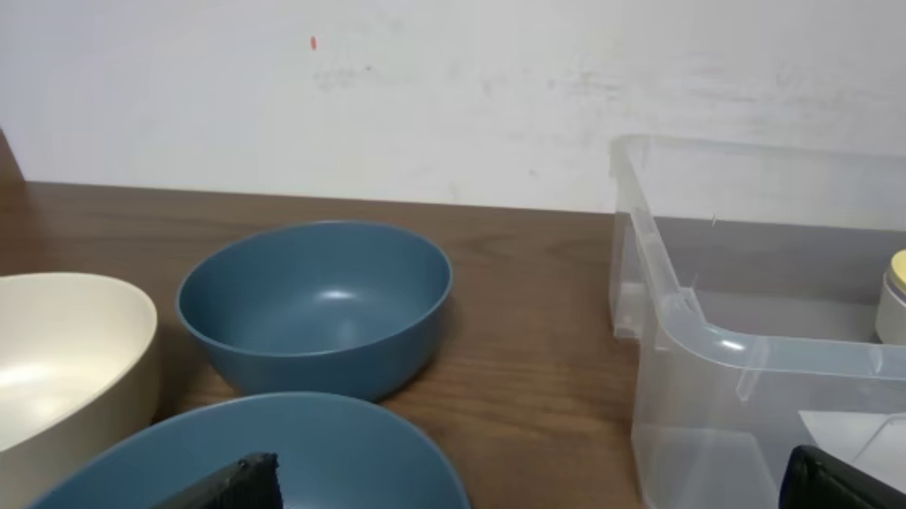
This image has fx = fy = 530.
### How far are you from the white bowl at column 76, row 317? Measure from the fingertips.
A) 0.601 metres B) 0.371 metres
B) 0.371 metres

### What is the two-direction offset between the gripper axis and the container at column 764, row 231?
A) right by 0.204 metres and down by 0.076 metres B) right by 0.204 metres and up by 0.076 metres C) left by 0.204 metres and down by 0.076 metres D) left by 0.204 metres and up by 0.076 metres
A) right by 0.204 metres and down by 0.076 metres

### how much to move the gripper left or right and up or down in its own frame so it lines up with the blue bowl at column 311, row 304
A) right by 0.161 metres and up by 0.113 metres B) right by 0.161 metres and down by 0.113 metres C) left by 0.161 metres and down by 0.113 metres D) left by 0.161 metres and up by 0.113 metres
C) left by 0.161 metres and down by 0.113 metres

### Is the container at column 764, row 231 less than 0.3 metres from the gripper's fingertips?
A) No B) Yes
A) No

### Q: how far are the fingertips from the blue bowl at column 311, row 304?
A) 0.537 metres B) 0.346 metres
B) 0.346 metres

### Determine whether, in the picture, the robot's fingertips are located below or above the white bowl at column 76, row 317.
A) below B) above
A) below

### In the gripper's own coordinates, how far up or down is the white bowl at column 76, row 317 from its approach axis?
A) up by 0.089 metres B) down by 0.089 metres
B) down by 0.089 metres

